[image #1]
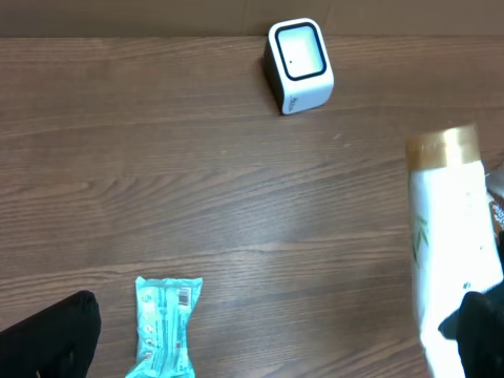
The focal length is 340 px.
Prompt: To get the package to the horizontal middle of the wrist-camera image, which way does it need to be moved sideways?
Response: right

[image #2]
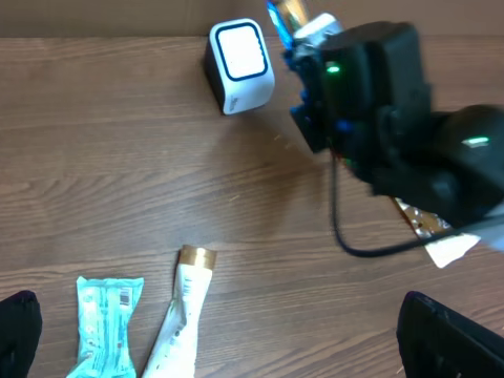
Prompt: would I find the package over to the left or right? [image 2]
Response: left

